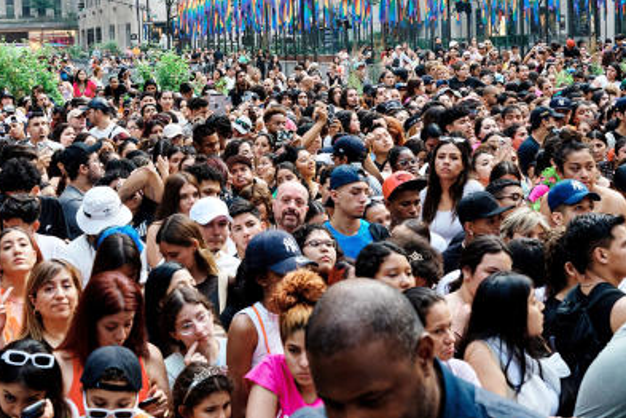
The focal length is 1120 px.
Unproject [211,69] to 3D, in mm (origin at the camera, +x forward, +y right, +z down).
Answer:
(42625, -3928, -5361)

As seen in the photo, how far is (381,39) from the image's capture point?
65.4 m

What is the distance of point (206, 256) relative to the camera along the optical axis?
6.80m

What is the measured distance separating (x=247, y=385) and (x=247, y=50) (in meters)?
58.7

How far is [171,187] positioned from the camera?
26.7 ft

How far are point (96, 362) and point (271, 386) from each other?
95 centimetres

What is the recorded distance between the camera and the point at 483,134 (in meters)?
11.2

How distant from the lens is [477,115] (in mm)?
13358

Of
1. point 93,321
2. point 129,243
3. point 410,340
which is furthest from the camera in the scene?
point 129,243

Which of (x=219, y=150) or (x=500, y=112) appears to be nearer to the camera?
(x=219, y=150)

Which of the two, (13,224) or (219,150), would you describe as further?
(219,150)

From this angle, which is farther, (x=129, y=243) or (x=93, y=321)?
(x=129, y=243)

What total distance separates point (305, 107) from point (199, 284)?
34.8 ft

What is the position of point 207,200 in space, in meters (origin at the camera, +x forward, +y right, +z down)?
(7.40, -0.70, -0.06)

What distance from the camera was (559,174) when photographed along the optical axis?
9.45 meters

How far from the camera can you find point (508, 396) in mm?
4890

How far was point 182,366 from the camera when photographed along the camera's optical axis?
18.1 ft

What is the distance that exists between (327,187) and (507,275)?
4.76 meters

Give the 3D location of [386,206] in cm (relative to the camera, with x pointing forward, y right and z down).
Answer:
(927, 59, -3)

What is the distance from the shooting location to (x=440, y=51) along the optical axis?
4637 cm

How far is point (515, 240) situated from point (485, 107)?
9139 millimetres

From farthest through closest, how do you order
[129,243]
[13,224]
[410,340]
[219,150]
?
[219,150] > [13,224] > [129,243] > [410,340]

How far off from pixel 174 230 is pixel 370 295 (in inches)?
176
